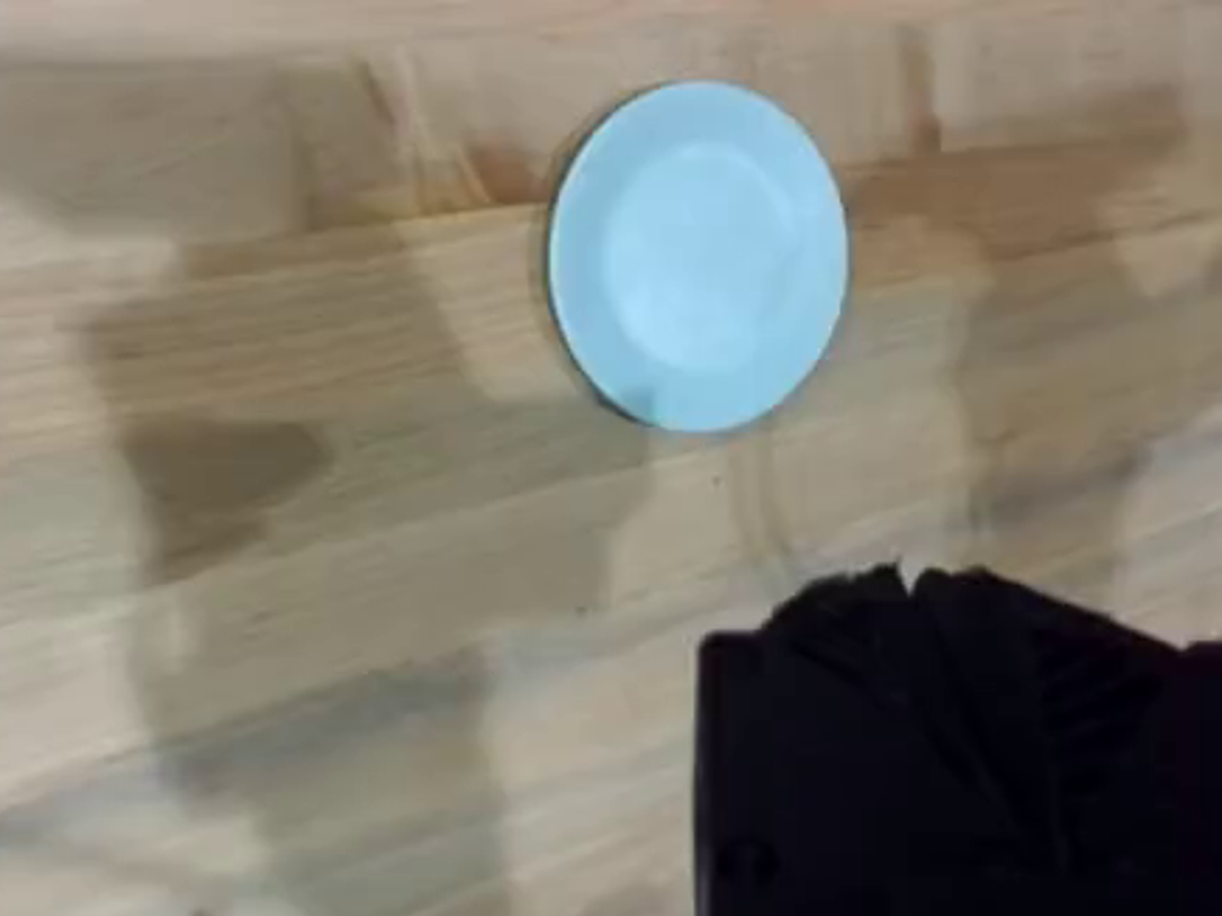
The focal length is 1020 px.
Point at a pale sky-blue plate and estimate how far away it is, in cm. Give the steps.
Pixel: (698, 220)
Endpoints: (698, 82), (698, 431)
Size in pixels = 431 - 82 = 349 px
Actual size ~ 11.4 cm
Depth = focal length * actual size / size in pixels = 1020 * 11.4 / 349 = 33.3 cm
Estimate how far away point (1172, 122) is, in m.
0.448
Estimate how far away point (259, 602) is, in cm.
30.8
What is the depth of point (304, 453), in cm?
30.5
